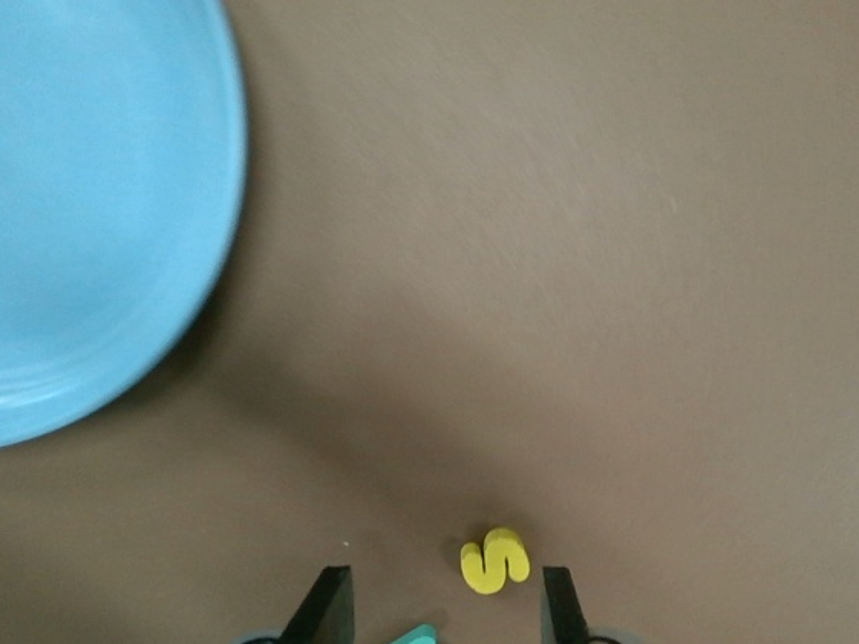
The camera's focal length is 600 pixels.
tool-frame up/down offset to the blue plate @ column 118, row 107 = 0.143 m up
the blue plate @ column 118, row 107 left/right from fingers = 0.104 m to the left
